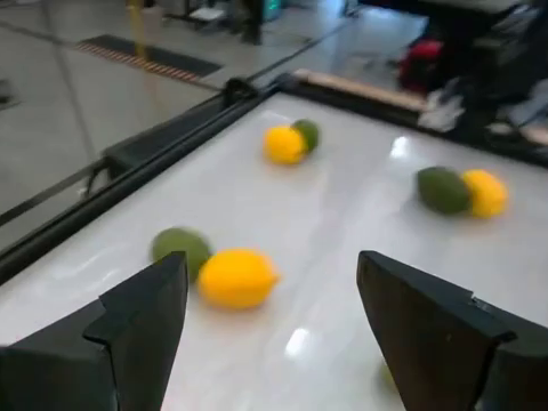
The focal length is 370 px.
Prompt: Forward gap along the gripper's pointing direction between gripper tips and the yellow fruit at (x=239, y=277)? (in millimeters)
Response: 189 millimeters

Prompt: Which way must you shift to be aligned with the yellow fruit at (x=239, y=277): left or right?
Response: Left

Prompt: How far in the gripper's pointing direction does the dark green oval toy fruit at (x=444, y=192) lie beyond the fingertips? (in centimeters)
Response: 34 centimeters

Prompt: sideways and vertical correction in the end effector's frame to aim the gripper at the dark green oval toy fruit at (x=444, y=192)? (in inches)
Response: 10 inches right, 3 inches down

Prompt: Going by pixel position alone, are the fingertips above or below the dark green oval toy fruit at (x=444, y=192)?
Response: Below

